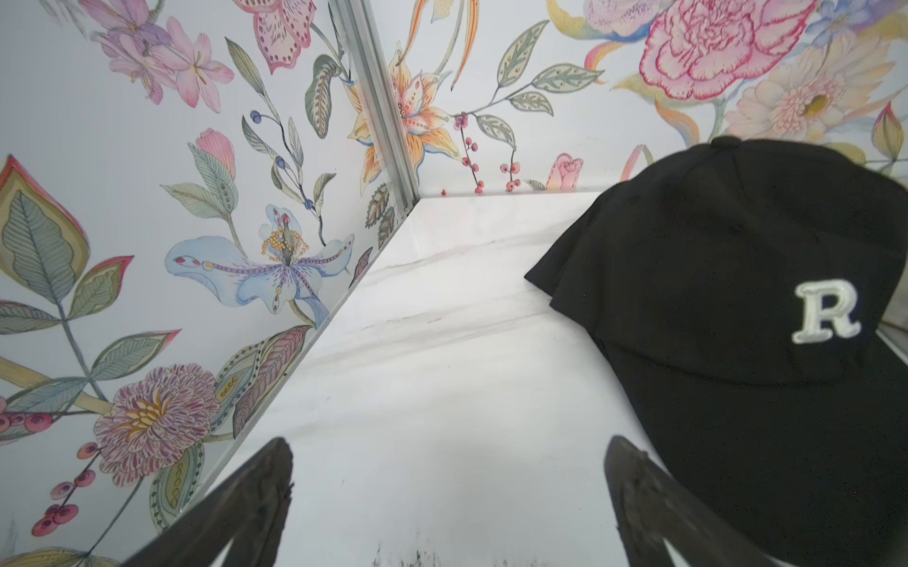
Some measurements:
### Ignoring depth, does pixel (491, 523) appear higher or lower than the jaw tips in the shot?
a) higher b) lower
b)

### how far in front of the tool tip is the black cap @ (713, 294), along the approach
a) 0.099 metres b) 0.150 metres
a)

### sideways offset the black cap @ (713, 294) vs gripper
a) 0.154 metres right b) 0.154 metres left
a)

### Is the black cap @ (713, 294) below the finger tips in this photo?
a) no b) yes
a)

